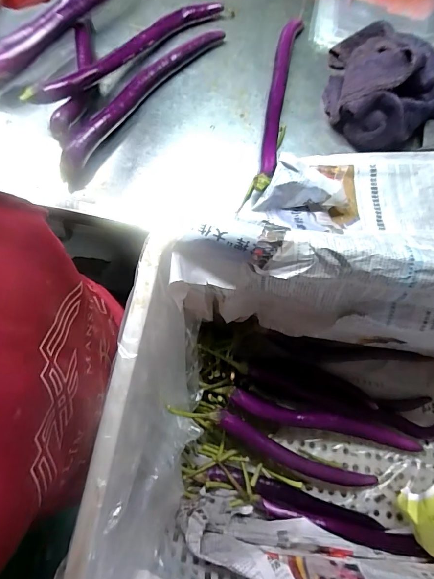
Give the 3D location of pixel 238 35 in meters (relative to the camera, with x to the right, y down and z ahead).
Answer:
(0.037, -0.437, 0.581)

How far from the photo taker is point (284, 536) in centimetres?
50.9

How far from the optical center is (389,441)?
583 millimetres

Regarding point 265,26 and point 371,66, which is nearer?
point 371,66

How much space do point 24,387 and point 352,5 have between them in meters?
0.767

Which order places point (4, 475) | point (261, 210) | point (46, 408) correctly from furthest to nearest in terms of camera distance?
point (261, 210)
point (46, 408)
point (4, 475)

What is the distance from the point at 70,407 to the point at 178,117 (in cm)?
46.2

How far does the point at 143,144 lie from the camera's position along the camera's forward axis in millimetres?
524

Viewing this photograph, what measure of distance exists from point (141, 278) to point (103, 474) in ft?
0.617

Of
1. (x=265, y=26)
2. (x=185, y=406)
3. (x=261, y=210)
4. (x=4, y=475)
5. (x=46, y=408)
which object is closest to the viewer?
(x=4, y=475)

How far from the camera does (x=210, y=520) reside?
0.523 m

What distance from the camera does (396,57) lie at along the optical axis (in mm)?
456

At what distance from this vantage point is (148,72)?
1.718 ft

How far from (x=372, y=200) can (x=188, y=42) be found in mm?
398

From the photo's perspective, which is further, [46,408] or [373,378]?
[373,378]

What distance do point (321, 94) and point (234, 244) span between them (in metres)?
0.355

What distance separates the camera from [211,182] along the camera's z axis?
0.507m

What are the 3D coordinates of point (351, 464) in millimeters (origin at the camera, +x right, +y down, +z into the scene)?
(236, 306, 590)

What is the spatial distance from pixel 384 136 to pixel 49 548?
135.9 centimetres

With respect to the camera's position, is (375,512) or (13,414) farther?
(375,512)

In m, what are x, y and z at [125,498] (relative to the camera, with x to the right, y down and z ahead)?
(-0.090, 0.207, 0.339)

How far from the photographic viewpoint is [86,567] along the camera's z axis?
298mm

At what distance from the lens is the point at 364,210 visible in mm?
482
